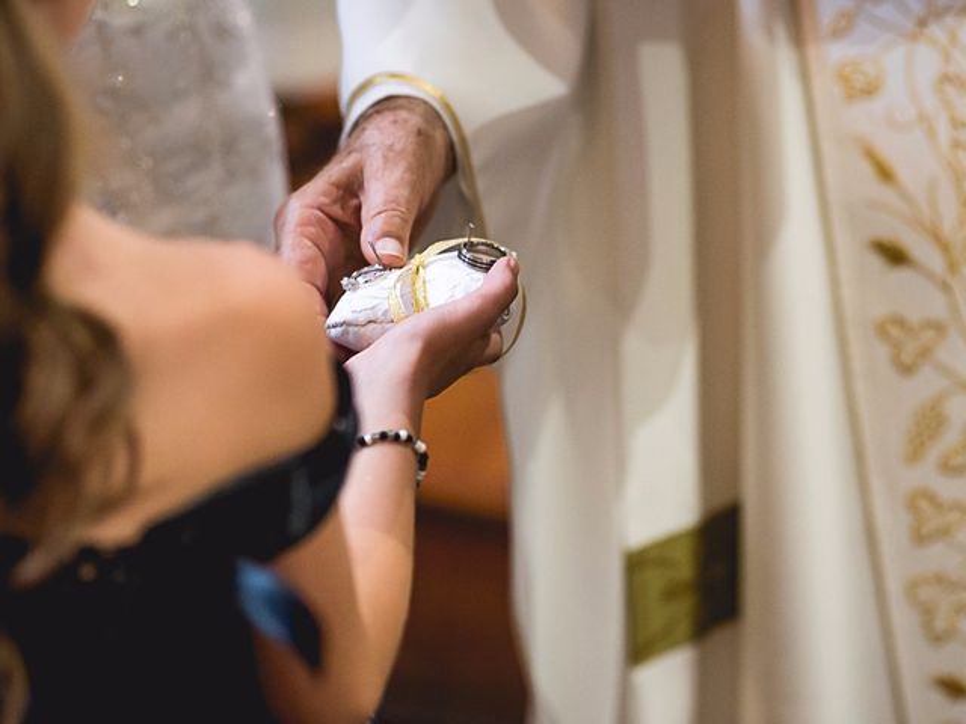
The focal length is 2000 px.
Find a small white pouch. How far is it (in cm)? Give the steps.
Pixel: (411, 290)
Edge pixels: (326, 326), (509, 249)
Size in pixels = sqrt((509 - 326)**2 + (326 - 249)**2) = 199 px
Real size ~ 14.3 cm
Depth = focal length * real size / size in pixels = 2000 * 14.3 / 199 = 143.7 cm
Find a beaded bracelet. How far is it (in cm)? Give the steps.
Pixel: (400, 439)
Edge pixels: (359, 435), (427, 459)
Size in pixels = sqrt((427 - 359)**2 + (459 - 435)**2) = 72 px
Real size ~ 4.8 cm
Depth = focal length * real size / size in pixels = 2000 * 4.8 / 72 = 133.3 cm
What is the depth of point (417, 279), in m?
1.44
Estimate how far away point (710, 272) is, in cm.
186.9
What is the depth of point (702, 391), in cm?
190.0
